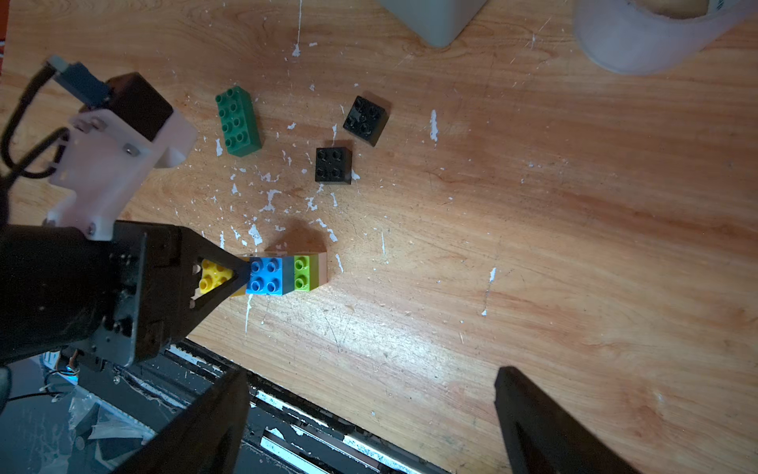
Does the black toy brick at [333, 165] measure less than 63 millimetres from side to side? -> yes
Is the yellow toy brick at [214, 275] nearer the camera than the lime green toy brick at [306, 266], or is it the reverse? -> the yellow toy brick
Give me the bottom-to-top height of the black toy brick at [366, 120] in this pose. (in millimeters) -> 22 millimetres
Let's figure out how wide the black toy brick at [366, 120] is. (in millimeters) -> 36 millimetres
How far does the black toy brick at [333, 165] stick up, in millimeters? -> 22 millimetres
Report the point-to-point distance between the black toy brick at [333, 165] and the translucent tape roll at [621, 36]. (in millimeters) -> 239 millimetres
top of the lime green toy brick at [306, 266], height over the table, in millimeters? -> 43 millimetres
